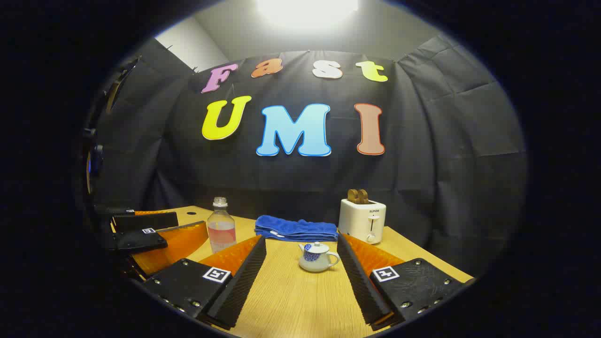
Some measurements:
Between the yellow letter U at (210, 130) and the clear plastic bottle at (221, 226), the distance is 67.9cm.
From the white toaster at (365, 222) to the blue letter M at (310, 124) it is 54.6cm.
